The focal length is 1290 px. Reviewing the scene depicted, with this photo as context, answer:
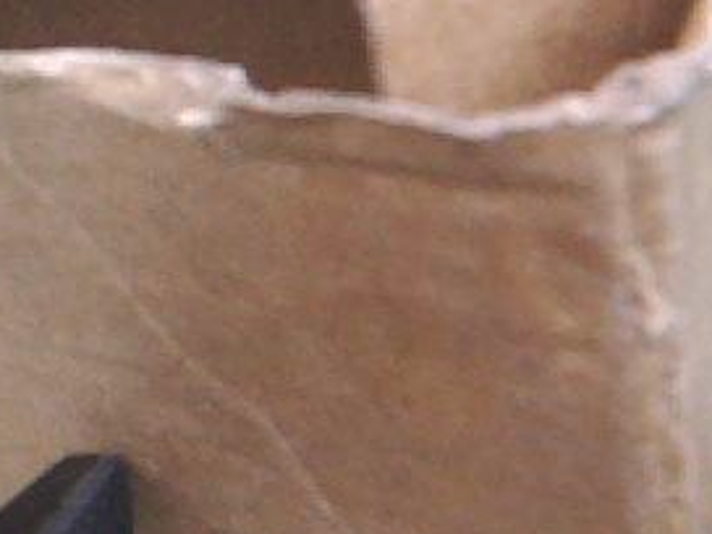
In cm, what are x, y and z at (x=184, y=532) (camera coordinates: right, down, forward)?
(-1.6, 2.5, 12.6)

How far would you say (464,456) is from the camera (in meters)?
0.10

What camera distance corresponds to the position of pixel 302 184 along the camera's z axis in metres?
0.09

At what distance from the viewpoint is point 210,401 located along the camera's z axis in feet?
0.36

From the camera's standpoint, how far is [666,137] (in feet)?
0.24

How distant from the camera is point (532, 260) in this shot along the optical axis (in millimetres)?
81

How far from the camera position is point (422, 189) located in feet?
0.27

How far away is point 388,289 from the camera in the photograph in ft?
0.29

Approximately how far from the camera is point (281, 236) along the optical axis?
91 millimetres

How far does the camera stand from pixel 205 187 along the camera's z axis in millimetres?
92

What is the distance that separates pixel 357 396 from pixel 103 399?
29 millimetres

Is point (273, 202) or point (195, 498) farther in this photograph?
point (195, 498)

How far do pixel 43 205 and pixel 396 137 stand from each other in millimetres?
36

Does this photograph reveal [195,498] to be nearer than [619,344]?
No

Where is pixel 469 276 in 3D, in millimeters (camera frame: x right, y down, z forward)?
(8, 1, 85)

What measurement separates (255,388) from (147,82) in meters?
0.03

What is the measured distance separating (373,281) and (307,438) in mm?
21

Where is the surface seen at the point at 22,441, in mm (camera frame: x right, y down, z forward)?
(-33, 17, 131)

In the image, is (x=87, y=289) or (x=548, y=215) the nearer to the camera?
(x=548, y=215)
